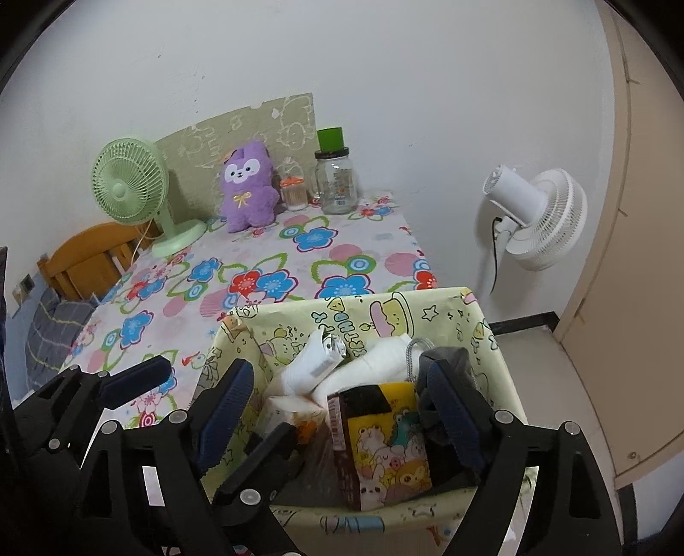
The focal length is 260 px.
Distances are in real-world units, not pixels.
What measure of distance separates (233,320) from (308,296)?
16.9 cm

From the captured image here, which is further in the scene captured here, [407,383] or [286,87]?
[286,87]

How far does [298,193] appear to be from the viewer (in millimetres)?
590

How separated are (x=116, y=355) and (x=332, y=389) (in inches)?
15.35

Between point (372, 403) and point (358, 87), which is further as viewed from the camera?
point (358, 87)

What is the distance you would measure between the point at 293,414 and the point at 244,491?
0.073 meters

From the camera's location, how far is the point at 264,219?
1.848ft

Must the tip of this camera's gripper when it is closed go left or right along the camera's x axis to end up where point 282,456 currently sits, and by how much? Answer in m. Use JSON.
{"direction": "left", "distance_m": 0.025}

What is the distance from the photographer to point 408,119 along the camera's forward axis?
1.771ft

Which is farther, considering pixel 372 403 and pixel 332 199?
pixel 332 199

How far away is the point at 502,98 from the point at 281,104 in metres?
0.592

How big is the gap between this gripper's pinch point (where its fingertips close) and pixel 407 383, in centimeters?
4.8

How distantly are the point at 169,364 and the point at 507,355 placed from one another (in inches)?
50.22

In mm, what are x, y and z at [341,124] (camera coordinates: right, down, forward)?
(4, -415, 554)

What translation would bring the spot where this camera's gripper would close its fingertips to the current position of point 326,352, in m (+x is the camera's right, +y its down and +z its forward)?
(-0.011, 0.004, 0.051)

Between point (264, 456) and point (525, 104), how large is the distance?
2.957ft

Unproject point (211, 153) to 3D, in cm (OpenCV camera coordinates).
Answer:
(-34.4, -37.6, 57.5)

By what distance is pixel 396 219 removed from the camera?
1.679 feet

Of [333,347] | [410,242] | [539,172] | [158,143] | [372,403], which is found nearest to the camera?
[372,403]

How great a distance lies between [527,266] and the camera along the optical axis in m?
0.544

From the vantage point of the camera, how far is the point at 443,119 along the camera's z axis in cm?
53.2

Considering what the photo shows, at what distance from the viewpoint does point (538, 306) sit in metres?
0.977

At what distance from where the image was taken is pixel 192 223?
0.629m

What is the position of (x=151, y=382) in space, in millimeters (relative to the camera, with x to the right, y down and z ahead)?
(-116, 55, 125)

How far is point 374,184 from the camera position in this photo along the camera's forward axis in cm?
65.5

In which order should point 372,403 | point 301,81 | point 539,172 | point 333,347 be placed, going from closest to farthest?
1. point 372,403
2. point 333,347
3. point 301,81
4. point 539,172

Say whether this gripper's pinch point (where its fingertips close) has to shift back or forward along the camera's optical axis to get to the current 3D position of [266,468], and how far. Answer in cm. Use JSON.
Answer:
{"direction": "back", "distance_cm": 4.8}
